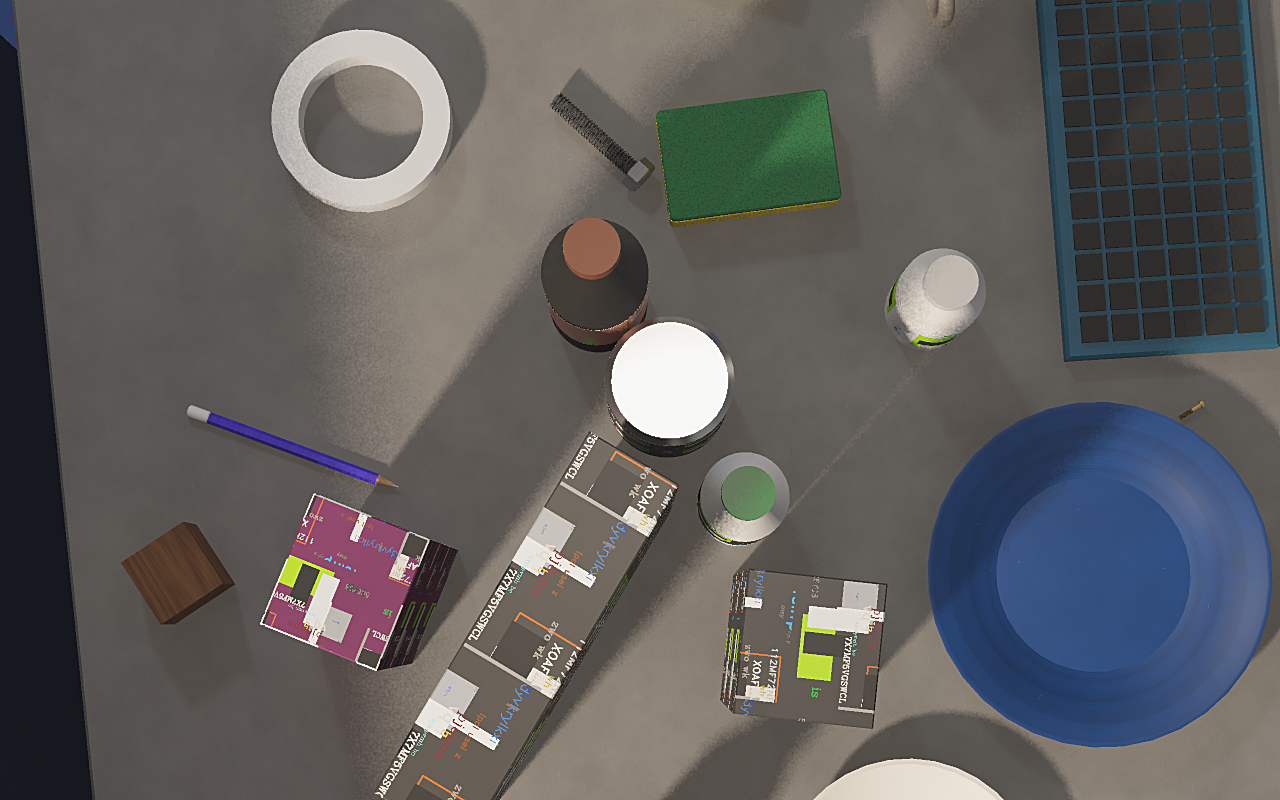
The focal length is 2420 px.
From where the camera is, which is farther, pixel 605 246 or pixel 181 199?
pixel 181 199

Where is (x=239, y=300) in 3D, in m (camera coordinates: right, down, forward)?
(-0.246, -0.061, 1.482)

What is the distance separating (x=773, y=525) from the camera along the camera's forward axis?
137.0 cm

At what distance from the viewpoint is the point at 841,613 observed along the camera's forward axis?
4.144 ft

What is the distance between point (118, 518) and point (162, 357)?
0.102 meters

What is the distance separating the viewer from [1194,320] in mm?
1465

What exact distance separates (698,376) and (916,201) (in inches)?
8.37

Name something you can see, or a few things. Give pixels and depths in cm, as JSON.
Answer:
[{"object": "box", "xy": [358, 586], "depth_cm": 126.0}]

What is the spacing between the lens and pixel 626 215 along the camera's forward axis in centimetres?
148.7

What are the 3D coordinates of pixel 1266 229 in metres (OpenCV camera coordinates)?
(0.382, -0.104, 1.473)

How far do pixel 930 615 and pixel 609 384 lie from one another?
0.258m

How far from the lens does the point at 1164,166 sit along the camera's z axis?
147.3cm

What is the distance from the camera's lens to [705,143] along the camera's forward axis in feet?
4.798

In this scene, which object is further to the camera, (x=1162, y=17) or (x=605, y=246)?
(x=1162, y=17)

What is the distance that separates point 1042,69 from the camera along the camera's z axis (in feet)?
4.882

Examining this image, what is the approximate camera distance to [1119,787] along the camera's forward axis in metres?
1.456

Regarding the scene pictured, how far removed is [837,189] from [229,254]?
374 millimetres

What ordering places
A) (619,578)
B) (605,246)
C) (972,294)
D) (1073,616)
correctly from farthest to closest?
(1073,616), (972,294), (605,246), (619,578)
